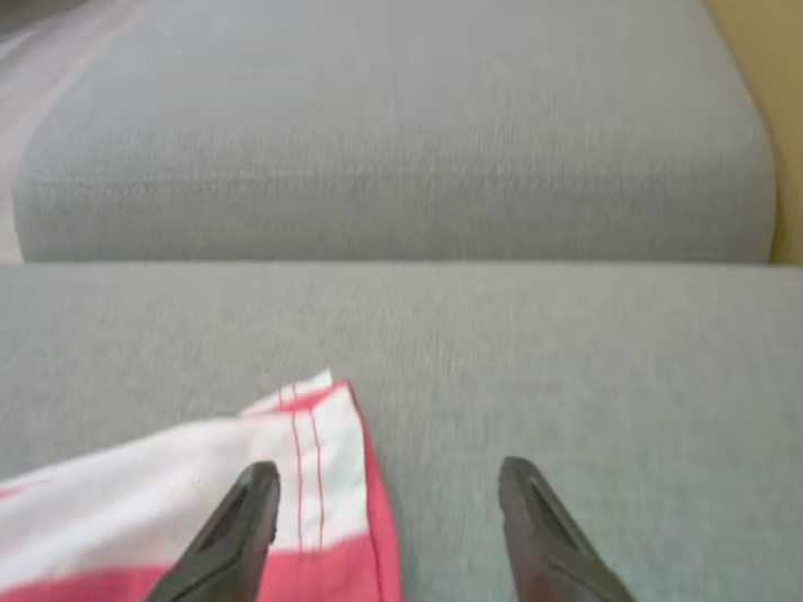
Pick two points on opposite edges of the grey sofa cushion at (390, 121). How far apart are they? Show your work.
Actual size ≈ 55.0 cm
Edges: (46, 121), (758, 121)
Apparent size = 758 − 46 = 712 px
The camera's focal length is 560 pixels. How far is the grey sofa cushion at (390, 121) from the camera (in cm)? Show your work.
Depth = focal length × actual size ÷ apparent size = 560 × 55.0 ÷ 712 = 43.3 cm
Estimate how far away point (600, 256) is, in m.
0.374
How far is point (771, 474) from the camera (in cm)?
18.3
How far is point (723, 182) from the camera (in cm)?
37.7
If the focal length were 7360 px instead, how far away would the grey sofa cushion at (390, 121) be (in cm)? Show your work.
Depth = focal length × actual size ÷ apparent size = 7360 × 55.0 ÷ 712 = 568.5 cm
